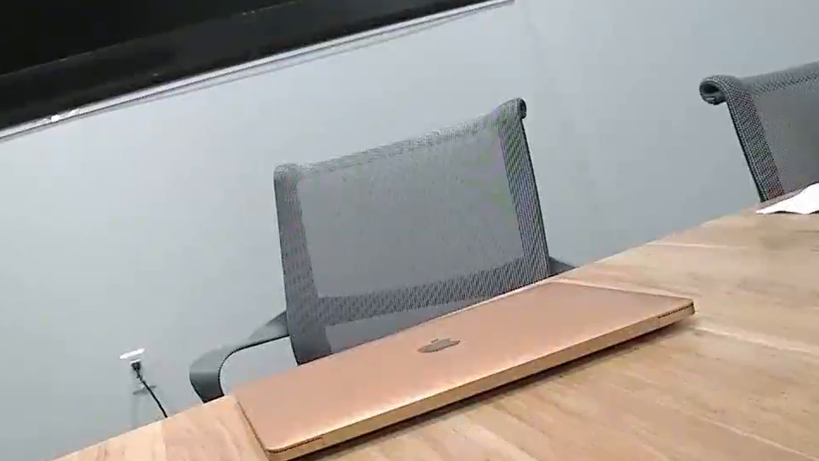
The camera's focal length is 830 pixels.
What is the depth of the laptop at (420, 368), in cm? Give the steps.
Actual span ~ 30.9 cm
Edge pixels: (251, 428), (641, 291)
Span in the image = sqrt((641 - 251)**2 + (428 - 291)**2) = 413 px
Distance from the camera = focal length * actual span / span in the image = 830 * 30.9 / 413 = 62.1 cm
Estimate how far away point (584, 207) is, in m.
2.71
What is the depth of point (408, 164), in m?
1.36
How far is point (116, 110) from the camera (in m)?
2.40
